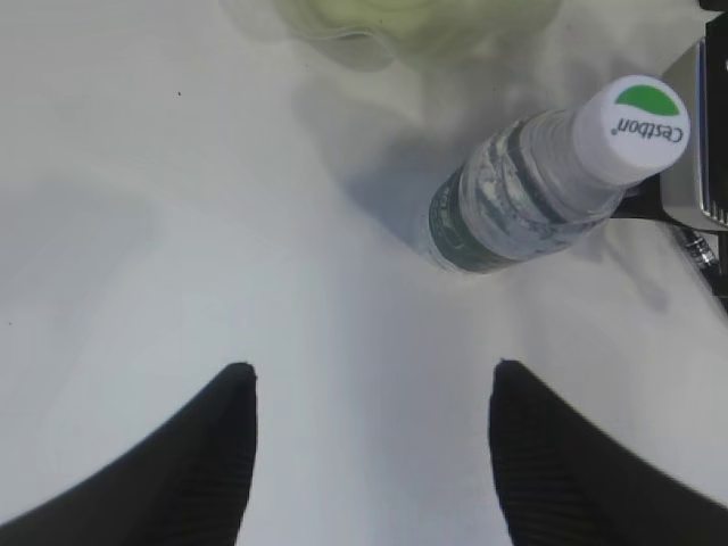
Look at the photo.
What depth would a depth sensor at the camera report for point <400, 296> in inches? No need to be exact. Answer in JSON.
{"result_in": 13}
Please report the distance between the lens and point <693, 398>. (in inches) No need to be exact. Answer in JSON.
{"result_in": 14}
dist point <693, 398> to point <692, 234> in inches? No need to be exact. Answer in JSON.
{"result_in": 4}
